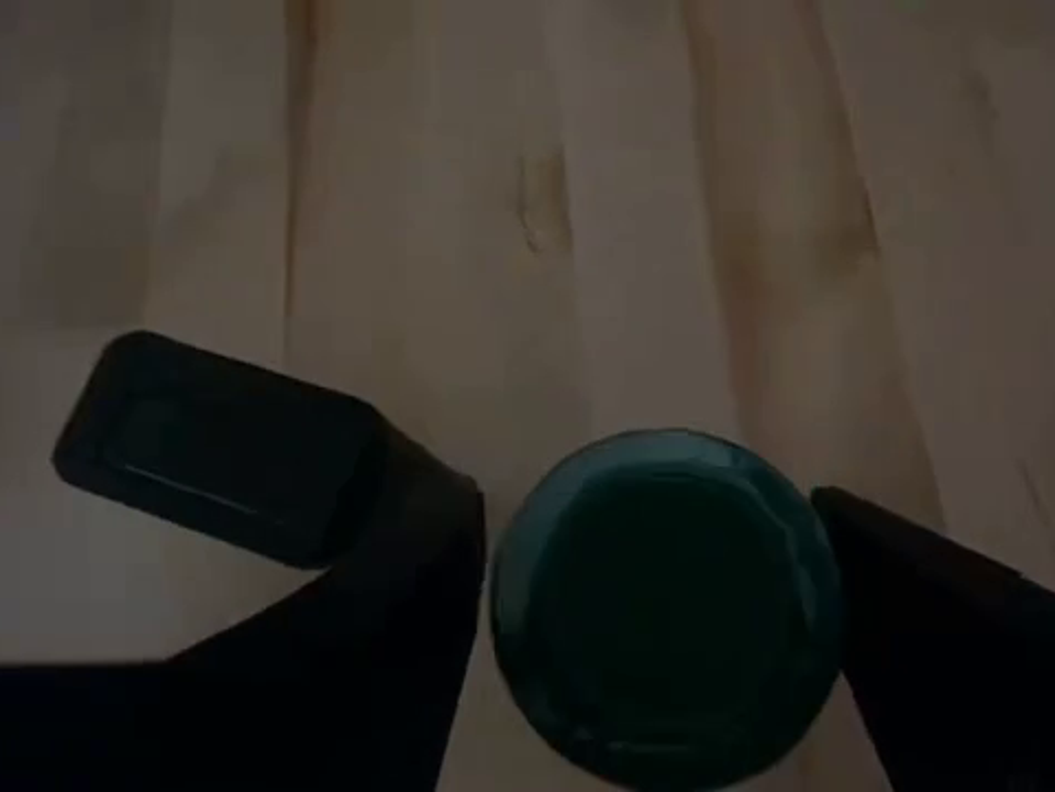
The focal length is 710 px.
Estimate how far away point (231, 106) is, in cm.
24.8
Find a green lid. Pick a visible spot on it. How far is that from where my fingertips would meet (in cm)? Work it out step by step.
Where the fingertips would meet: at (653, 526), depth ≈ 11.0 cm
Green lid: at (667, 590), depth ≈ 8.9 cm
Ahead = object depth − fingertip depth = 8.9 − 11.0 = -2.1 cm
Right of the fingertips ≈ 0.0 cm
Down from the fingertips ≈ 0.4 cm
Total distance = √(ahead² + right² + down²) = √((-2.1)² + 0.0² + 0.4²) = 2.1 cm
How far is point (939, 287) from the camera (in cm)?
20.9
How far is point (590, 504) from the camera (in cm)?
9.1
